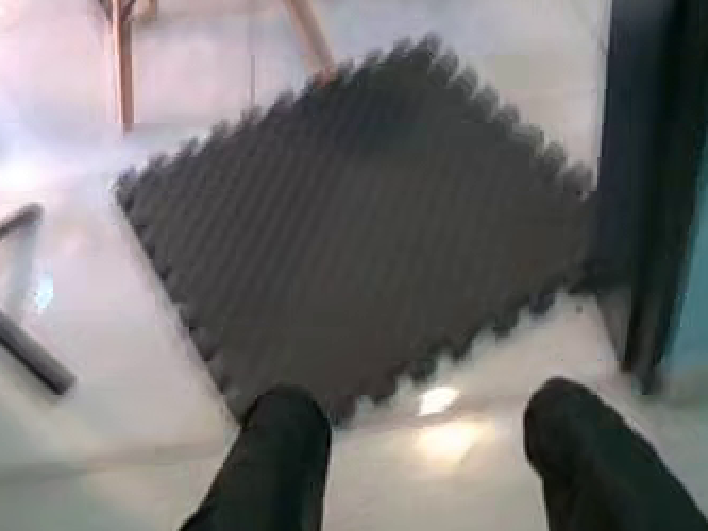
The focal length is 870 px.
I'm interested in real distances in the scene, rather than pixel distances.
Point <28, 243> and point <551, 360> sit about 26.6 in from each other.
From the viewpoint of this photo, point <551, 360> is 35.3 in away.
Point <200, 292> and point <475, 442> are 14.4 in apart.
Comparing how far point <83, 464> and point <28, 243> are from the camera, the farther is point <28, 243>.
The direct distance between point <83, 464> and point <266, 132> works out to 19.6 in.
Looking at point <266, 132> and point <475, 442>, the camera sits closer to point <475, 442>.
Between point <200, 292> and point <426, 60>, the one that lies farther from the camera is point <426, 60>.
